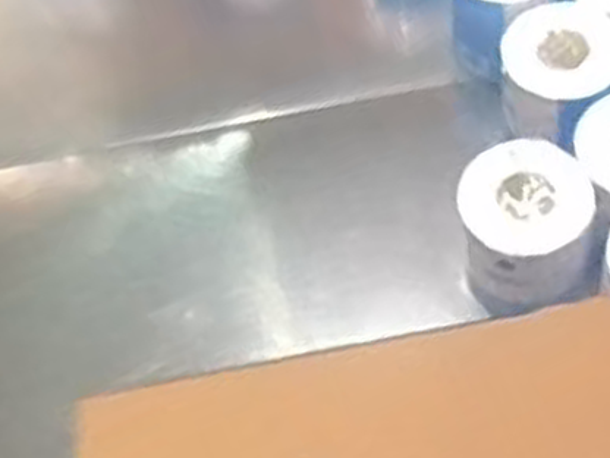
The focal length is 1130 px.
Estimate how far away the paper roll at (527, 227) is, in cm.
86.9
